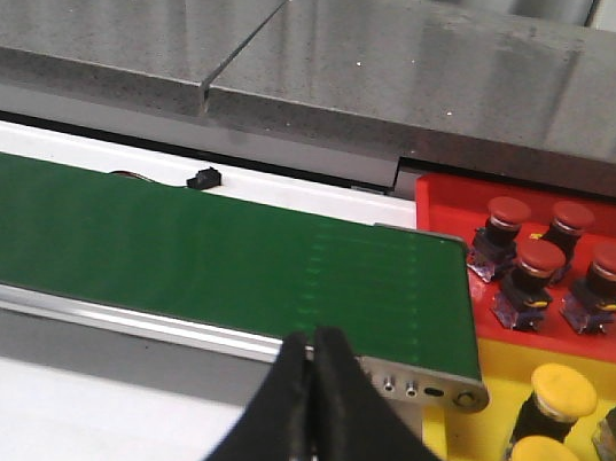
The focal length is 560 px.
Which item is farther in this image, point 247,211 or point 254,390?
point 247,211

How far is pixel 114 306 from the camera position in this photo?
35.7cm

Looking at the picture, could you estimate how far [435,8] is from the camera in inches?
40.72

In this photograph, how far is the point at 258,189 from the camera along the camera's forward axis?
24.53 inches

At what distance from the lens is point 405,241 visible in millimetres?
457

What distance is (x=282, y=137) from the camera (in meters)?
0.643

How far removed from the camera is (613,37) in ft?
3.486

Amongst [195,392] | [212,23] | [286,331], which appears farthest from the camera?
[212,23]

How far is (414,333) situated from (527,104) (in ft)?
1.445

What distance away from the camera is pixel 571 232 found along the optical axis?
19.99 inches

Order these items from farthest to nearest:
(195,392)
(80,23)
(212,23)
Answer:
(212,23), (80,23), (195,392)

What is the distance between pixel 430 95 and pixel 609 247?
290 mm

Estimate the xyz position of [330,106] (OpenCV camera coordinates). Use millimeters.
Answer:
(25, -135, 610)

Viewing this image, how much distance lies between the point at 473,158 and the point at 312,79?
8.14 inches

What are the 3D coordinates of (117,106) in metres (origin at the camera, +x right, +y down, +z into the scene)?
(-0.216, -0.142, 0.642)

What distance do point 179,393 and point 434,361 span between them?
0.175 meters

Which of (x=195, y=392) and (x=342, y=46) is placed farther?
(x=342, y=46)

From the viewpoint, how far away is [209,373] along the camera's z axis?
0.411 meters

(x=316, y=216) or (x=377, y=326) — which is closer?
(x=377, y=326)

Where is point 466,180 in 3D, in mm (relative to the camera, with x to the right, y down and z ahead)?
(178, -56, 636)

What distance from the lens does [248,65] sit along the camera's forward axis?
0.668 metres

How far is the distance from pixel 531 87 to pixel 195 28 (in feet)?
1.489

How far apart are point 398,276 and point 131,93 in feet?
1.253
